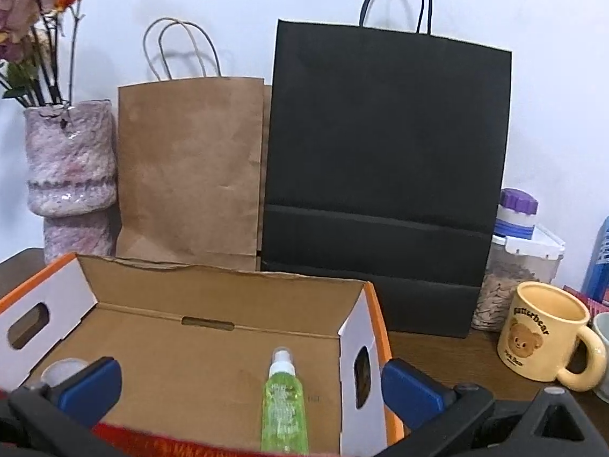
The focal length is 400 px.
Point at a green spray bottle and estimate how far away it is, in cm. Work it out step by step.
Position in the image: (283, 402)
Endpoints: (262, 402), (304, 402)
Span in pixels = 304 − 262 = 42 px
Real span ≈ 3.2 cm
Distance from the camera = focal length × real span / span in pixels = 400 × 3.2 / 42 = 30.5 cm
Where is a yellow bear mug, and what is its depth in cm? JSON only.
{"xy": [541, 332], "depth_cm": 32.6}
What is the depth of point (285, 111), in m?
0.393
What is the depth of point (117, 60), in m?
0.513
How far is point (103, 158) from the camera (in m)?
0.497
